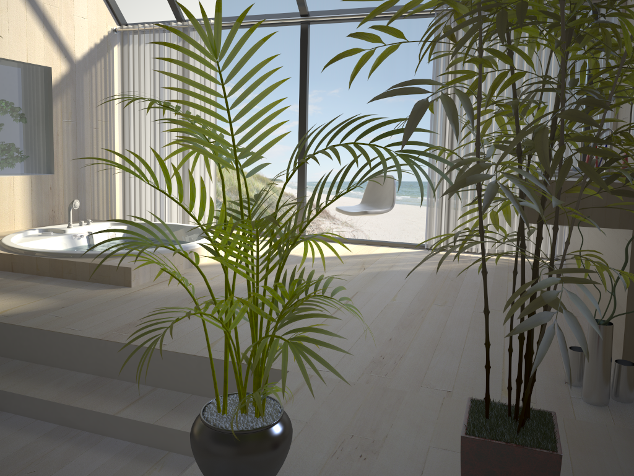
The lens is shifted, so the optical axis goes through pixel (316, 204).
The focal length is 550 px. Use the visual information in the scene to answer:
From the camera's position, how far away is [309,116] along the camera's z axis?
1524 centimetres

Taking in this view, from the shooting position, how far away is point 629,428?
1.77 metres

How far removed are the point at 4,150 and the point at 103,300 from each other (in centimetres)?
231

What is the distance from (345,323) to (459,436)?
3.71 feet

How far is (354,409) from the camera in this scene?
6.08 feet

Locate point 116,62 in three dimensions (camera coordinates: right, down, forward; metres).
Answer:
(-2.11, -1.50, 5.77)

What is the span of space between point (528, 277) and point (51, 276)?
326 cm

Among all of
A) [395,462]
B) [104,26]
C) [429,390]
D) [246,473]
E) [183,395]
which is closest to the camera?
[246,473]

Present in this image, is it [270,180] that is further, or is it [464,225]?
[270,180]

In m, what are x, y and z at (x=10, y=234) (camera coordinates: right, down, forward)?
(-2.39, 0.23, 4.27)

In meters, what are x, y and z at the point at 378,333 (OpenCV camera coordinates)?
(0.30, 0.62, 2.63)

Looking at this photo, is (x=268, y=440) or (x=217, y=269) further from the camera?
(x=217, y=269)

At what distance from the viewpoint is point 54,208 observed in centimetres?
509

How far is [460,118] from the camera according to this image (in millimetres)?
4632

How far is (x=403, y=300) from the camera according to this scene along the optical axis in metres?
3.22

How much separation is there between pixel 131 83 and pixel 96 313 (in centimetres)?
352

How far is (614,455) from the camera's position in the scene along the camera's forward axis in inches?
63.3

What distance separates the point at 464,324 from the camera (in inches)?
110

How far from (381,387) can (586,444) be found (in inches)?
27.1

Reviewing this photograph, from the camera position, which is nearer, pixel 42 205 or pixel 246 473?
pixel 246 473

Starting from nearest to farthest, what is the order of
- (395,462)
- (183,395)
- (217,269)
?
(395,462), (183,395), (217,269)

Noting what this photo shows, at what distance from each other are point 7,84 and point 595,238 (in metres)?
4.58

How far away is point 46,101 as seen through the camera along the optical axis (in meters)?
4.99
